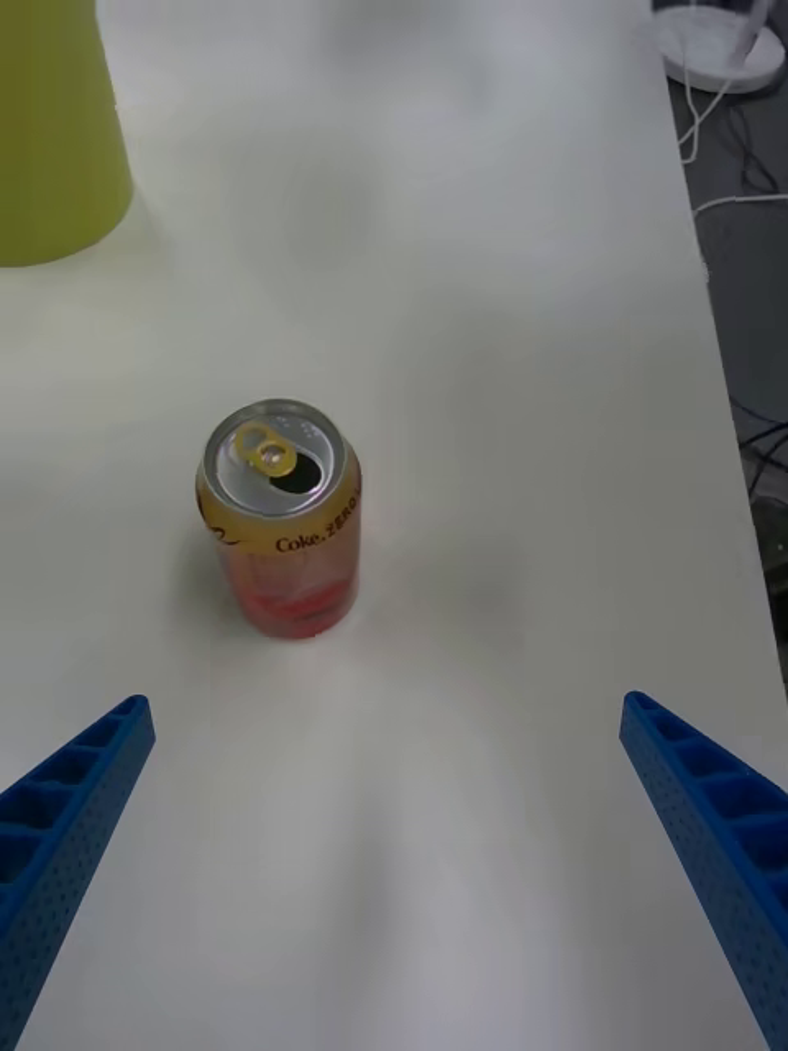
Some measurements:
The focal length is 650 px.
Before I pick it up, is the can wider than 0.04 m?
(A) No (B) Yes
(B) Yes
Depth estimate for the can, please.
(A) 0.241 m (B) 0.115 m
(A) 0.241 m
